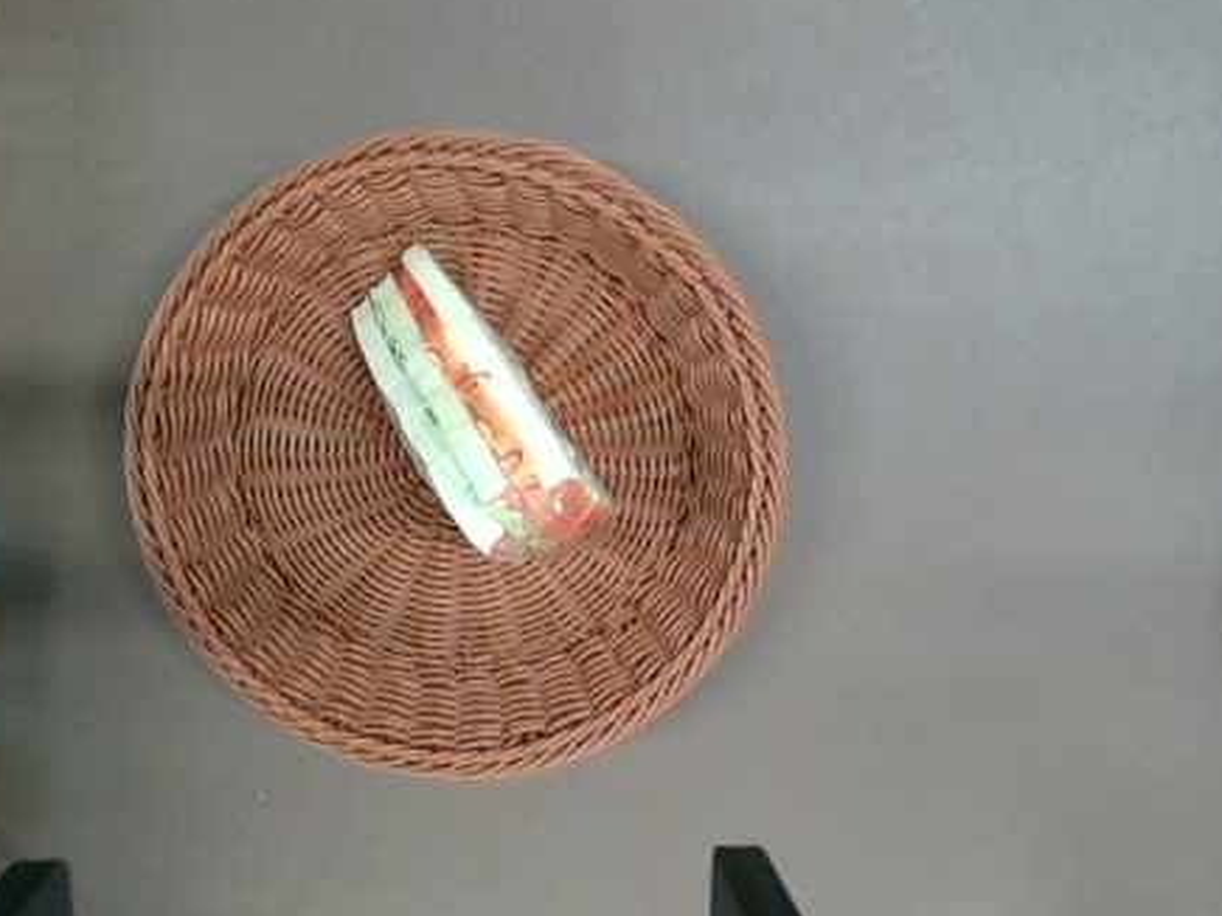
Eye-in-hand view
how wide is the basket, more than 0.4 m?
Answer:
no
Let me know the depth of the basket. In metres, please.
Answer:
It's 0.519 m away.
Please determine how far apart the basket at (251, 619) and the sandwich at (481, 406) are. In metres, please.
Answer:
Somewhere around 0.175 m.
